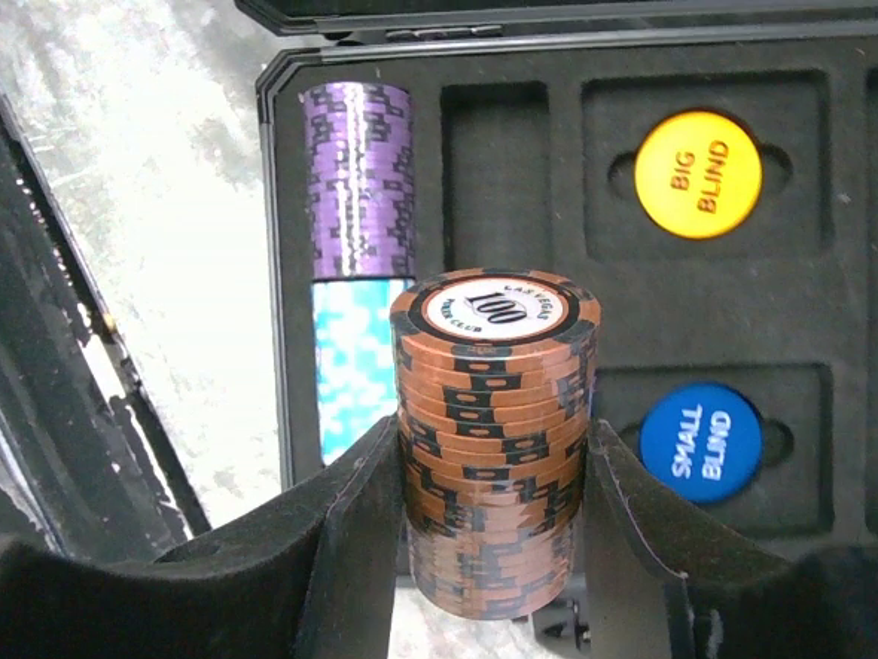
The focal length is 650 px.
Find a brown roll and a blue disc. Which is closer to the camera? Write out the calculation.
Brown roll: at (491, 430), depth: about 11.5 cm
Blue disc: at (701, 442), depth: about 25.9 cm
Compare the depths: 11.5 < 25.9
Answer: brown roll
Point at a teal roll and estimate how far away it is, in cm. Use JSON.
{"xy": [353, 363], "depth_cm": 23.1}
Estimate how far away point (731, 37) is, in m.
0.231
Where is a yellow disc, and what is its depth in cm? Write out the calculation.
Position in the image: (698, 176)
Edge pixels: (634, 174), (762, 174)
Apparent span = 762 - 634 = 128 px
True span: about 4.9 cm
Depth = focal length * true span / apparent span = 650 * 4.9 / 128 = 24.9 cm
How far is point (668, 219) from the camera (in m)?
0.252
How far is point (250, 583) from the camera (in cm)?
6.2
